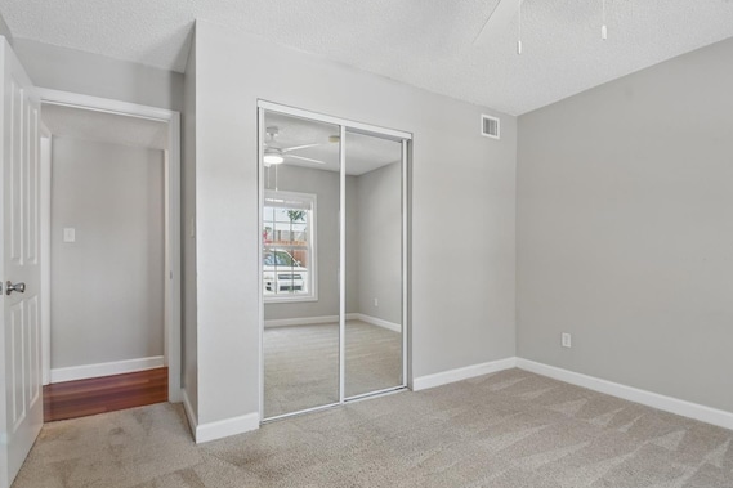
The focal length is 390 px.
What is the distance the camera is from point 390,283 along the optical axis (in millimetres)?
3335

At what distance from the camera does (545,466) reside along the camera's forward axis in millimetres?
2062

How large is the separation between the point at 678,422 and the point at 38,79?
4.82m

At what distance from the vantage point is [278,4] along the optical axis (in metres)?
2.23

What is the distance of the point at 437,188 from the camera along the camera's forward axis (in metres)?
3.41

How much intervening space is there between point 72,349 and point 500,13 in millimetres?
4289

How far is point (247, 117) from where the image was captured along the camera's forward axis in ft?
8.35

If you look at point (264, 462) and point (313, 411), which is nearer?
point (264, 462)

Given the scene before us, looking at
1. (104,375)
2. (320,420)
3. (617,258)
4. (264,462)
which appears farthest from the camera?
(104,375)

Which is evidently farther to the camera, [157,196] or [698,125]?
[157,196]

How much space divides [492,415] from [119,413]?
8.57ft

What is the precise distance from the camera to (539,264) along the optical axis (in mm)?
3726

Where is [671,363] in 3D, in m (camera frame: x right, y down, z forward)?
(2.19, 0.86, 2.80)

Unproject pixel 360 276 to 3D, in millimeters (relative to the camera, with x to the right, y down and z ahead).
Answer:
(-52, 261, 3173)

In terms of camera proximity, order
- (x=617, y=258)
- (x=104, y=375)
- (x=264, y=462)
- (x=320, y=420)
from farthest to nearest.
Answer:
(x=104, y=375) > (x=617, y=258) > (x=320, y=420) > (x=264, y=462)

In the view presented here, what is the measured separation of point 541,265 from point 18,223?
12.7 feet

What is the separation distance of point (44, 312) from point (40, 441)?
4.84 ft

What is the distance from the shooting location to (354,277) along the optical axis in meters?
3.14

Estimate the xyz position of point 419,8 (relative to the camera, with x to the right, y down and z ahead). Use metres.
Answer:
(0.30, -1.35, 2.25)

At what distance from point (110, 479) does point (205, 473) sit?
0.46 metres

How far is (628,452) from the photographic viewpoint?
221 cm

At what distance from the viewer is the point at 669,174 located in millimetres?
2838
